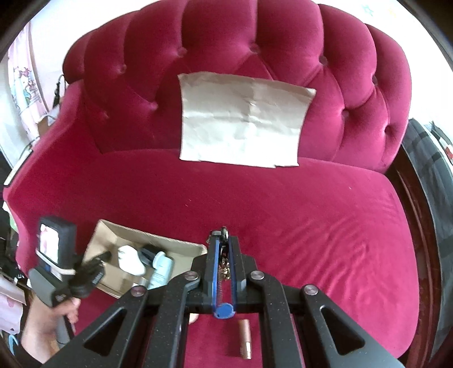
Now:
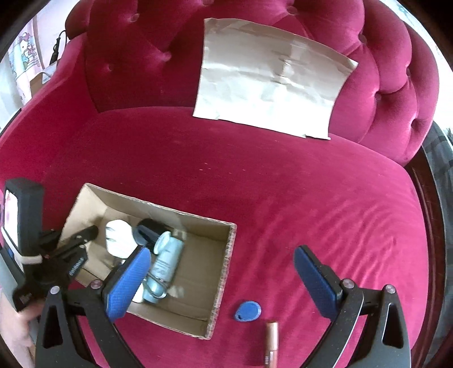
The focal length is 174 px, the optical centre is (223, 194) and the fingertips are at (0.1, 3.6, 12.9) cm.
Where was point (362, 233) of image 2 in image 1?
[328, 245]
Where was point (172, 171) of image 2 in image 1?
[165, 207]
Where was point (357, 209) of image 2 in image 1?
[322, 224]
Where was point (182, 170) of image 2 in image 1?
[171, 206]
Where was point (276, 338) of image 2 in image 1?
[248, 332]
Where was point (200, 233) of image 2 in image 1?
[185, 253]
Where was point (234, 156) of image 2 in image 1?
[212, 192]
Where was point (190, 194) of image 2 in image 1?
[178, 225]
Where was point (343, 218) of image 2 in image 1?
[307, 234]
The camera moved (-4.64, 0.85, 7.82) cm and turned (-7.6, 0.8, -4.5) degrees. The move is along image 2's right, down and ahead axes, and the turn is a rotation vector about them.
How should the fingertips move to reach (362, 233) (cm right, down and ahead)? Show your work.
In image 1: (328, 245)
Lens distortion: too large to triangulate
Depth by eye ≈ 22.3 cm
Right of the camera ≈ 23.9 cm
Down from the camera ≈ 6.6 cm
Offset = (right, down, depth) - fingertips = (23.9, 6.6, 22.3) - (0.1, 3.6, 12.9) = (23.8, 3.0, 9.4) cm
Between the fingers? no
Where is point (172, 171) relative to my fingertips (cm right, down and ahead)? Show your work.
In image 1: (165, 207)
Lens distortion: too large to triangulate
Depth by eye ≈ 28.0 cm
Right of the camera ≈ -8.5 cm
Down from the camera ≈ -3.8 cm
Offset = (right, down, depth) - fingertips = (-8.5, -3.8, 28.0) - (0.1, 3.6, 12.9) = (-8.6, -7.4, 15.1) cm
Between the fingers? no
